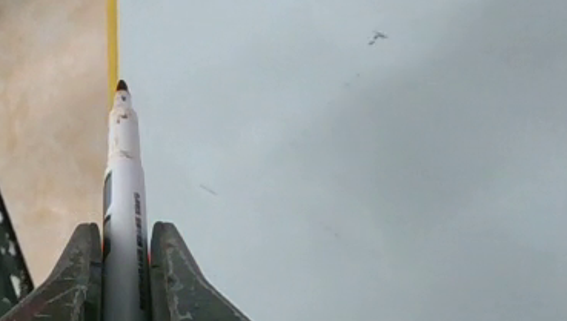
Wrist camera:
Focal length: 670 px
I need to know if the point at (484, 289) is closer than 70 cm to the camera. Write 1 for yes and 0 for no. 1
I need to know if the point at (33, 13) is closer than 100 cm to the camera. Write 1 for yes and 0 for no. 1
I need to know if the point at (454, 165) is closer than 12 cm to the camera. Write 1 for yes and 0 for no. 0
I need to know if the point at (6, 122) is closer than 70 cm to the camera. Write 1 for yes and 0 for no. 1
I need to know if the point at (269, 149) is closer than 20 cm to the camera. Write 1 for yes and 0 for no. 0
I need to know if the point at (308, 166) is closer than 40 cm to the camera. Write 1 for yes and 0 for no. 1
